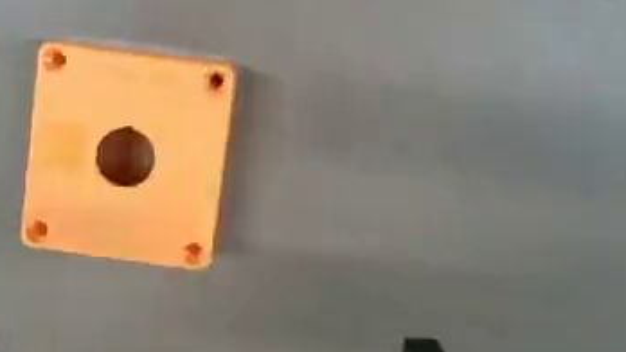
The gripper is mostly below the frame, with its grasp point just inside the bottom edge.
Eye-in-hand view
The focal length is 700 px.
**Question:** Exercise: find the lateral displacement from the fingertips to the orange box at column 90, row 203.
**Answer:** Roughly 5 cm to the left.

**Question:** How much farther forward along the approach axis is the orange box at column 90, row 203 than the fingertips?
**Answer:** Approximately 10 cm.

